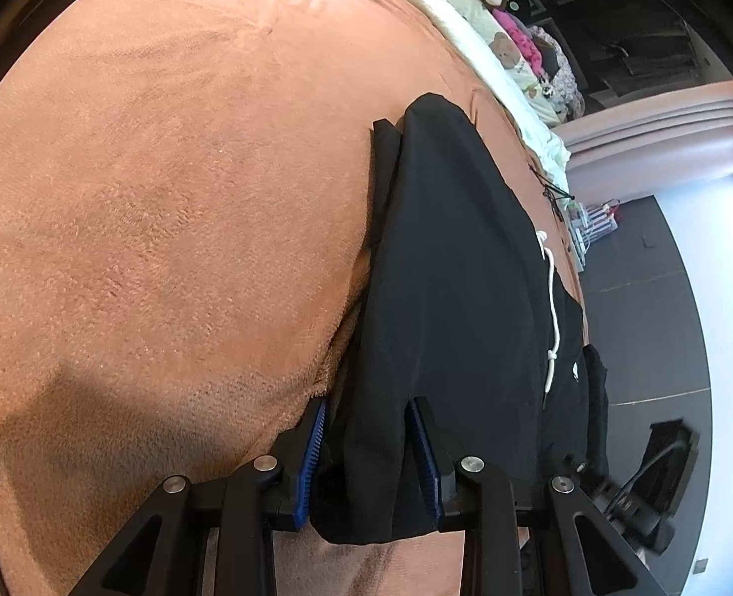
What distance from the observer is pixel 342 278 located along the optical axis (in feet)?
0.460

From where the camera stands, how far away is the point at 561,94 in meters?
1.176

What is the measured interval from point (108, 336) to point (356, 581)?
147 mm

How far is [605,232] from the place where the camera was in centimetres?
154.4

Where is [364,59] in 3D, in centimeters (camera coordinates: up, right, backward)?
(23.4, -0.2, -23.3)

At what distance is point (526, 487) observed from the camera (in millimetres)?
62

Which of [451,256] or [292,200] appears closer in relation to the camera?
[292,200]

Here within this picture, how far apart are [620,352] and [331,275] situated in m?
1.868

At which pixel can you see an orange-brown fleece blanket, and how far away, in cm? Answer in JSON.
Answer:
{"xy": [163, 203], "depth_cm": 8.7}

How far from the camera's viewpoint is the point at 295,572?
0.084 meters

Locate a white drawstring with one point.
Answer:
(552, 298)

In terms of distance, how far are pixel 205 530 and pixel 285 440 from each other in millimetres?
38

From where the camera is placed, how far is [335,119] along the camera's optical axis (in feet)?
0.553

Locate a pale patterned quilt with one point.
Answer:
(507, 62)

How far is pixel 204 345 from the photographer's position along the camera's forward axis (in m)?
0.090

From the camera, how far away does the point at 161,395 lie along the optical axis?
0.075m

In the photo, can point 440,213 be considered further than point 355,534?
Yes

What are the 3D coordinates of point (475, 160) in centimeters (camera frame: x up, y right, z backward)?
(11.3, 8.8, -22.2)

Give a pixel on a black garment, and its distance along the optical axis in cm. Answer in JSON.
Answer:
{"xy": [452, 288], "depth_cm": 17.5}

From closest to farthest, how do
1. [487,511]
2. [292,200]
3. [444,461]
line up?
1. [487,511]
2. [444,461]
3. [292,200]

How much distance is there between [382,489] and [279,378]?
0.057m
